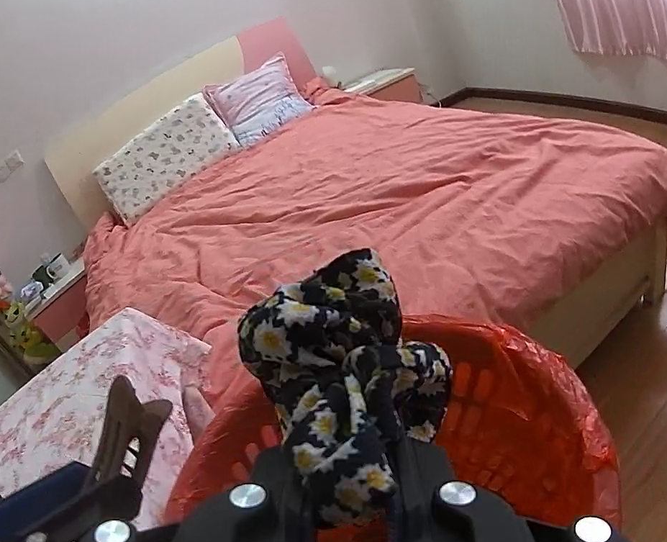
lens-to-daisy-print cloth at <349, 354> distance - 0.11 m
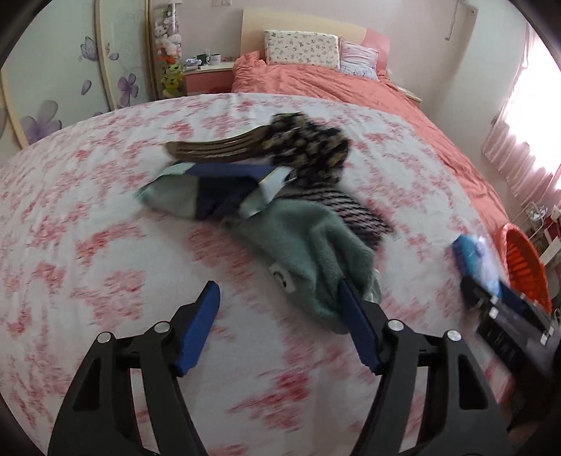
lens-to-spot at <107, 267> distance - 0.12 m
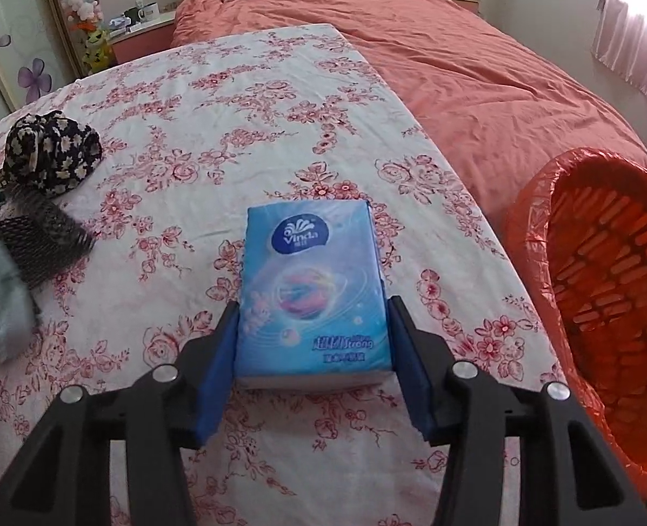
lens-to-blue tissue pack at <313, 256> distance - 0.12 m
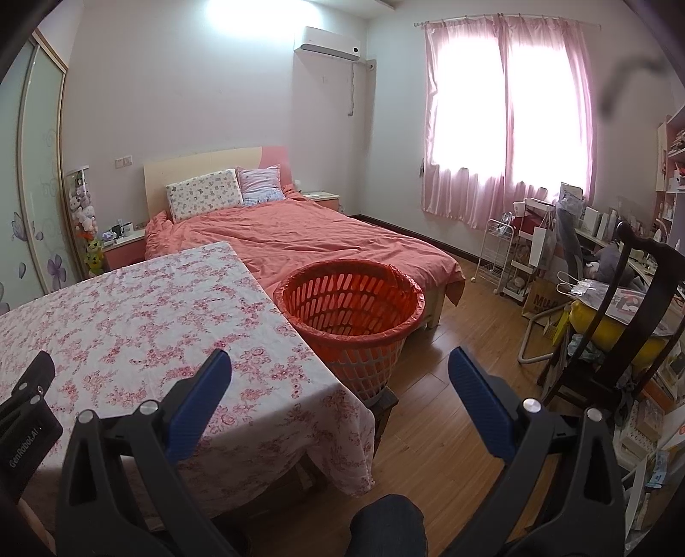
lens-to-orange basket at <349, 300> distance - 0.64 m
